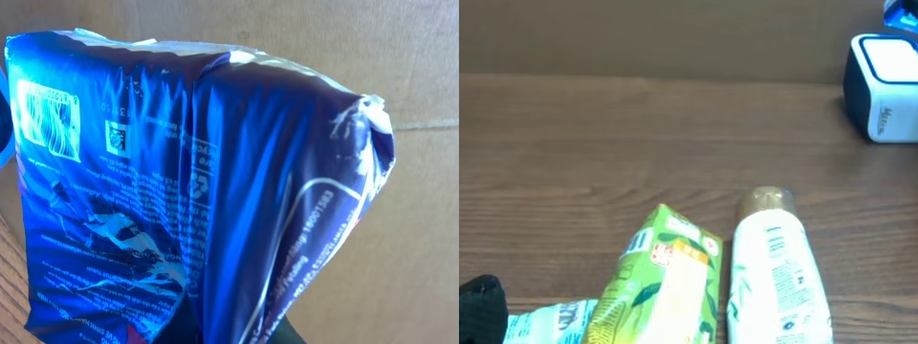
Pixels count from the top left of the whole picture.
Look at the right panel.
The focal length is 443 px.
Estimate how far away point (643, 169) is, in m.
0.427
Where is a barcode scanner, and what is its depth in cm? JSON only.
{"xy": [895, 89], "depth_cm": 47.8}
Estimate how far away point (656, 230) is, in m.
0.273
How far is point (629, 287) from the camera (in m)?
0.241
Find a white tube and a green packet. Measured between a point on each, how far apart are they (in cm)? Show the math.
White tube: pixel (771, 294), depth ≈ 25.8 cm
Green packet: pixel (660, 299), depth ≈ 24.2 cm
Offset in the image plane ≈ 6.3 cm
Depth offset = 25.8 − 24.2 = 1.6 cm
Distance = √(offset in the image plane² + depth offset²) = √(6.3² + 1.6²) = 6.5 cm
